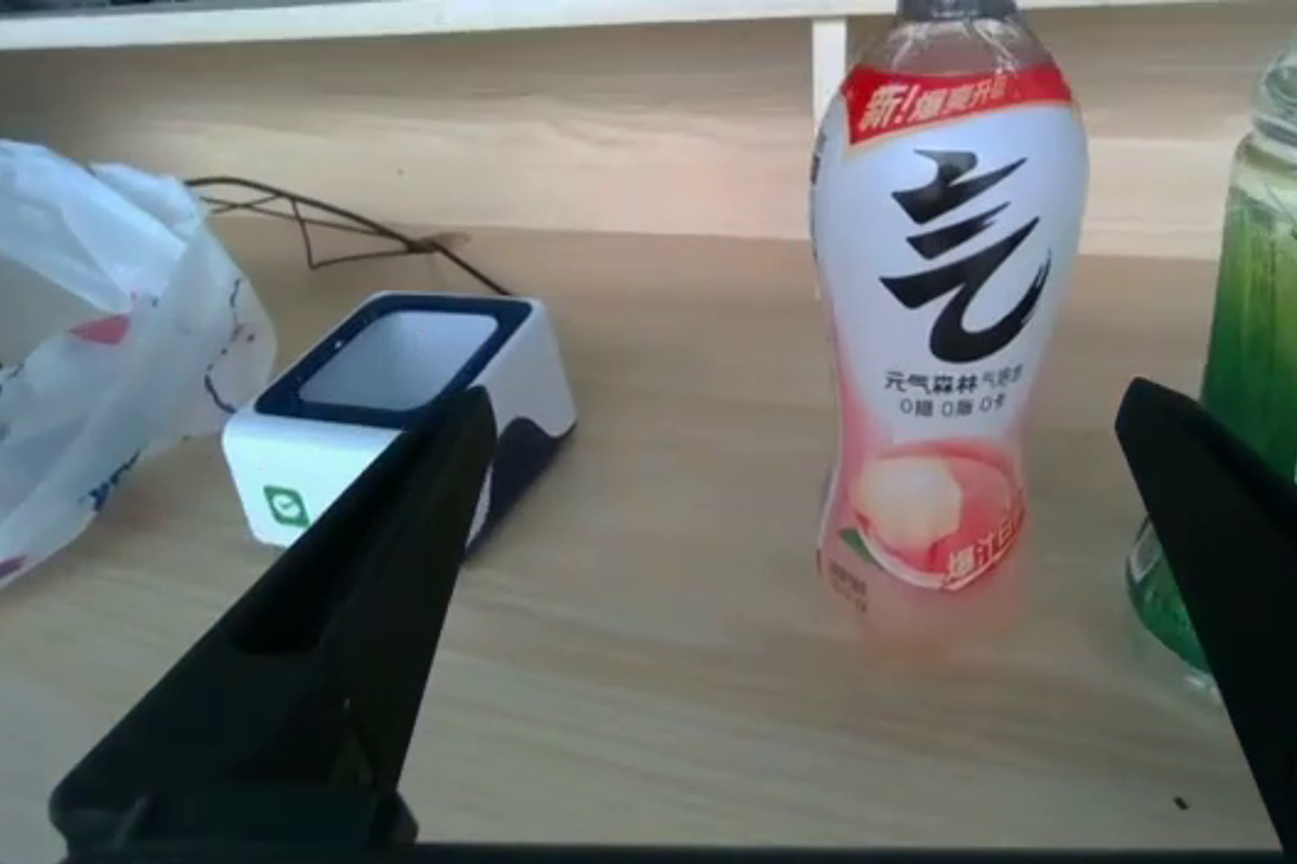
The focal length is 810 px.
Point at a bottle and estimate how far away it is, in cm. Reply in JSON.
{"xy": [948, 168], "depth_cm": 16.8}
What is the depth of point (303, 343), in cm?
52.4
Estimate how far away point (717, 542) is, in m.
0.318
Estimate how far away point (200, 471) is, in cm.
38.6
